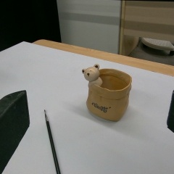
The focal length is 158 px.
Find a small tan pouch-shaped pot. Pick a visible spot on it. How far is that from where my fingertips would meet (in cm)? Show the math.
Where the fingertips would meet: pixel (96, 96), depth ≈ 11.2 cm
Small tan pouch-shaped pot: pixel (109, 95), depth ≈ 26.5 cm
Forward = object depth − fingertip depth = 26.5 − 11.2 = 15.3 cm
Right of the fingertips ≈ 3.5 cm
Down from the fingertips ≈ 0.8 cm
Total distance = √(forward² + right² + down²) = √(15.3² + 3.5² + 0.8²) = 15.7 cm
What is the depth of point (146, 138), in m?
0.269
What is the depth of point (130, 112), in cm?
31.9
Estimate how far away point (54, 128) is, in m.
0.300
